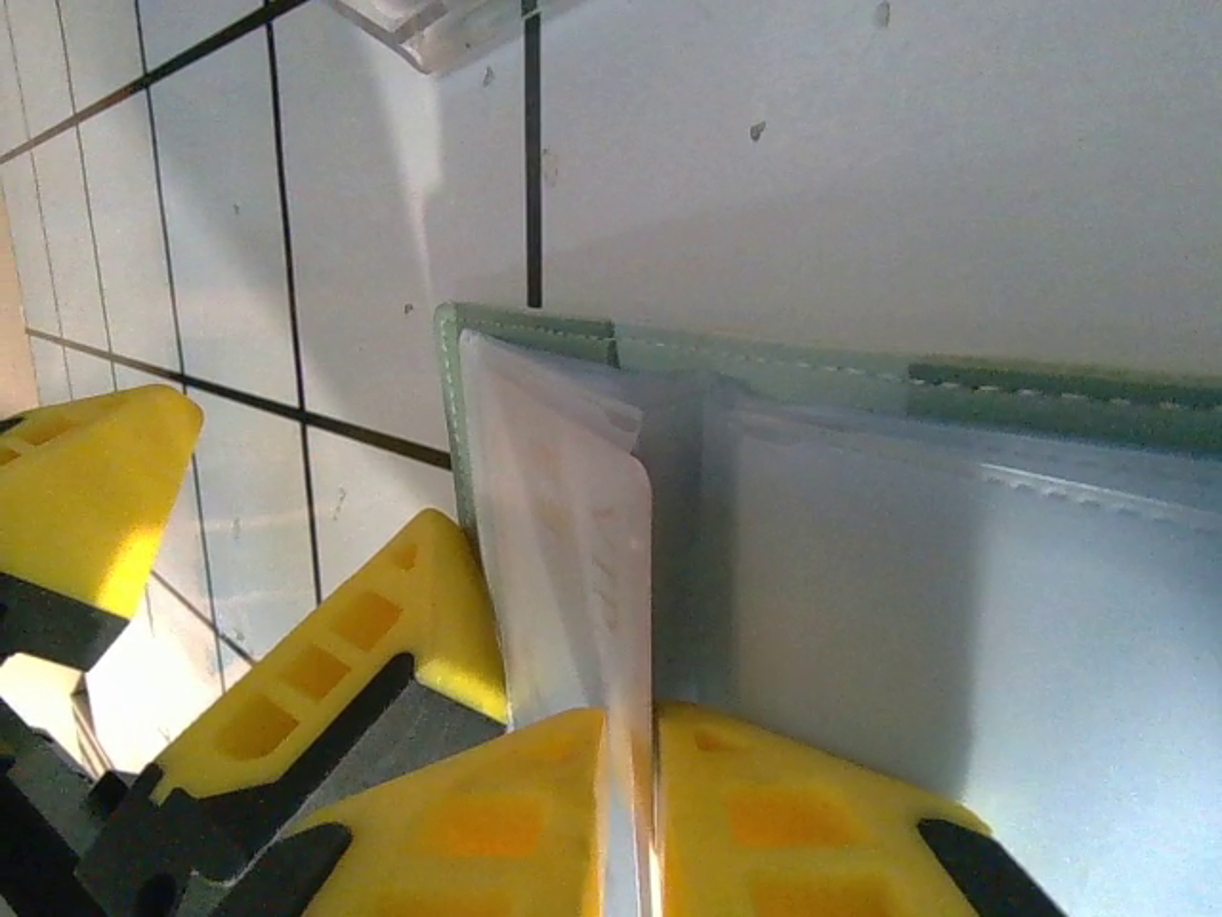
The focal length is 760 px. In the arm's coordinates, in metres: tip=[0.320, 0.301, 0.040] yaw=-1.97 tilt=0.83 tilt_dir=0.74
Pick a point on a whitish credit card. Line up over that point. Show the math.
Whitish credit card: pixel (573, 554)
Where the gripper would land: (711, 699)
Gap right in the image ≈ -0.015 m
Gap up in the image ≈ 0.021 m
Image right, in the arm's axes = (cos(yaw), sin(yaw)) = (cos(-1.97), sin(-1.97)) = (-0.389, -0.921)
Image up, in the arm's axes = (-sin(yaw), cos(yaw)) = (0.921, -0.389)
Move = gap right × image right + gap up × image up = -0.015 × (-0.389, -0.921) + 0.021 × (0.921, -0.389) = (0.025, 0.006) m
New position = tip + move = (0.320, 0.301) + (0.025, 0.006) = (0.345, 0.307) m
Distance to move = √(0.025² + 0.006²) = 0.026 m
Lined up before the move (within 0.02 m)? 0.026 ≥ 0.02, so no
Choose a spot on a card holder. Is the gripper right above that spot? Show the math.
Card holder: pixel (802, 375)
Where the gripper would land: (711, 699)
Gap right in the image ≈ 0.009 m
Gap up in the image ≈ 0.045 m
Image right, in the arm's axes = (cos(yaw), sin(yaw)) = (cos(-1.97), sin(-1.97)) = (-0.389, -0.921)
Image up, in the arm's axes = (-sin(yaw), cos(yaw)) = (0.921, -0.389)
Move = gap right × image right + gap up × image up = 0.009 × (-0.389, -0.921) + 0.045 × (0.921, -0.389) = (0.038, -0.026) m
New position = tip + move = (0.320, 0.301) + (0.038, -0.026) = (0.358, 0.275) m
Distance to move = √(0.038² + (-0.026)²) = 0.046 m
Lined up (within 0.02 m)? 0.046 ≥ 0.02, so no
